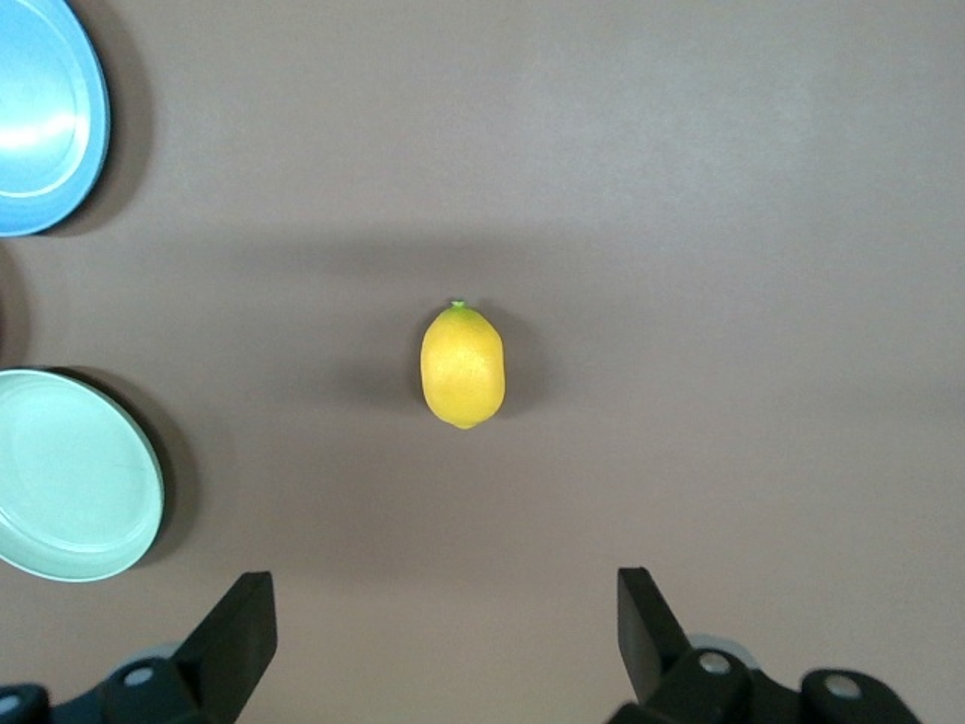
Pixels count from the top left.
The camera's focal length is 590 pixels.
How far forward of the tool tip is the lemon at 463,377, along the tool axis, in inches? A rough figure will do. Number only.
9
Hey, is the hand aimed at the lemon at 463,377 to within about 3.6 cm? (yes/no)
yes
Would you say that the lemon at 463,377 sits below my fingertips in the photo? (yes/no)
no
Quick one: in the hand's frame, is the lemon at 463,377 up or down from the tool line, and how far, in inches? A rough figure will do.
1 up
